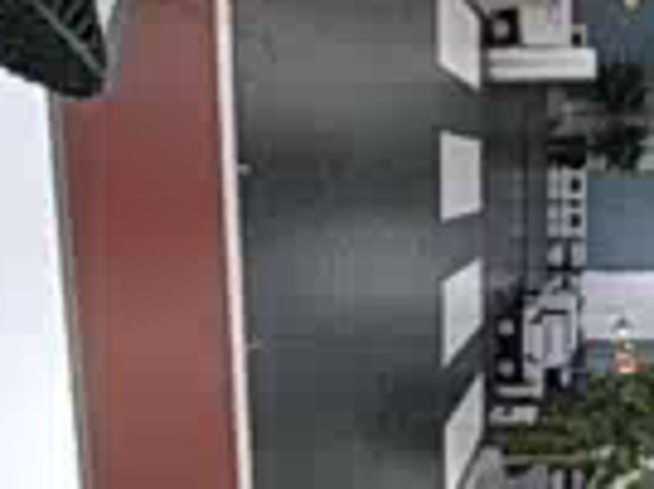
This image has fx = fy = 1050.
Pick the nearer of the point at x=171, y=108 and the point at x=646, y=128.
the point at x=171, y=108
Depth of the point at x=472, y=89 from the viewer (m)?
~7.98 meters
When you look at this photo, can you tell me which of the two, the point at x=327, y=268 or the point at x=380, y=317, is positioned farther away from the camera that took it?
the point at x=380, y=317
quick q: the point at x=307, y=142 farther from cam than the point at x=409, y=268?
no
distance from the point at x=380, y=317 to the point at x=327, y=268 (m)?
~0.88 meters
